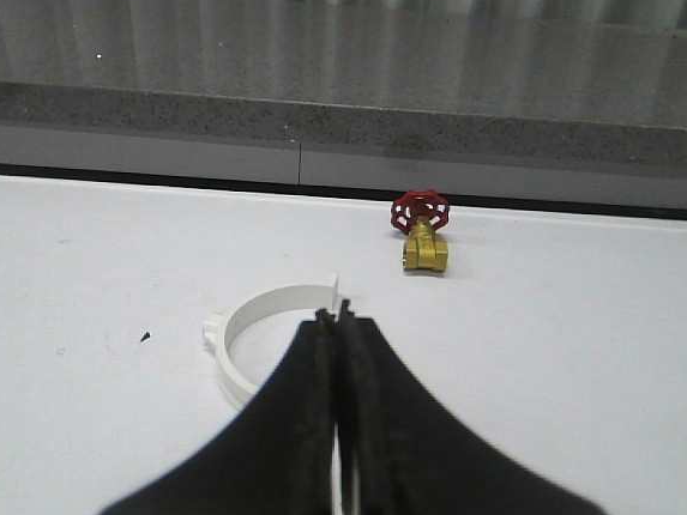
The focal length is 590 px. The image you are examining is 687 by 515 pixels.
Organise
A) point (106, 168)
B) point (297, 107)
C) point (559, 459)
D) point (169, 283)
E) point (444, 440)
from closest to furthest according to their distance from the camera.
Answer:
1. point (444, 440)
2. point (559, 459)
3. point (169, 283)
4. point (297, 107)
5. point (106, 168)

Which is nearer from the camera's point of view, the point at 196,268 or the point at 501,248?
the point at 196,268

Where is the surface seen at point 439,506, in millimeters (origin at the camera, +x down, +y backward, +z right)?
(25, -62, 10)

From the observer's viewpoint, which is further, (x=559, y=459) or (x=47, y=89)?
(x=47, y=89)

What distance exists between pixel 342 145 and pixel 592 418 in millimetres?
328

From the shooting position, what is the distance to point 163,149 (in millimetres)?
577

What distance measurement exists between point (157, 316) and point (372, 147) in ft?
0.87

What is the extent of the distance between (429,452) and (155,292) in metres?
0.40

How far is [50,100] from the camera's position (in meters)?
0.55

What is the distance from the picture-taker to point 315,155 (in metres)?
0.58

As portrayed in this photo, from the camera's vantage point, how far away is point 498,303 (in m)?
0.46

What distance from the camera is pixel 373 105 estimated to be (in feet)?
1.80

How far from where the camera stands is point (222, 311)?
42.7cm

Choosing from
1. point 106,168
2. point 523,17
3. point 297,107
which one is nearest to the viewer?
point 297,107

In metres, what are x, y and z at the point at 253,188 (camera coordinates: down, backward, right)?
(-0.071, -0.599, -0.092)

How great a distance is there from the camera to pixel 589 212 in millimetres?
600

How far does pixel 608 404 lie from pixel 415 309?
13.9cm

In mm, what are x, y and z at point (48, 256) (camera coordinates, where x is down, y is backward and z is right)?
(-1, -471, -236)

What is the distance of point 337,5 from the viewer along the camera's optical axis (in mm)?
1077

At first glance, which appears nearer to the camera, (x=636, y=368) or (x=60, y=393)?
(x=60, y=393)

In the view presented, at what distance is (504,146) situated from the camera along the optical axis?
1.838 ft

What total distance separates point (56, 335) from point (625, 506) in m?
0.35

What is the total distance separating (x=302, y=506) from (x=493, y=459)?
25mm
